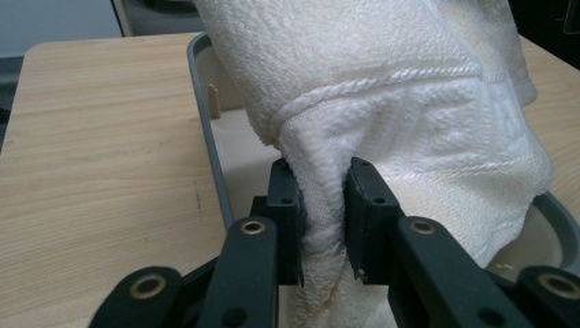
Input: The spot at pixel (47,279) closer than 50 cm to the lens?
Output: Yes.
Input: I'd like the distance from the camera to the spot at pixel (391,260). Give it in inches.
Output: 3.0 in.
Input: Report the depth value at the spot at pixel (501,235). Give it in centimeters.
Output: 14.0 cm.
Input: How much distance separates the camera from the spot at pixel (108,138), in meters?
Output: 0.282 m.
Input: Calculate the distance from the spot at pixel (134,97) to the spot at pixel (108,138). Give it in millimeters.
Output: 64 mm.
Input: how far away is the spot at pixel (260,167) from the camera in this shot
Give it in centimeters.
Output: 28.0 cm.
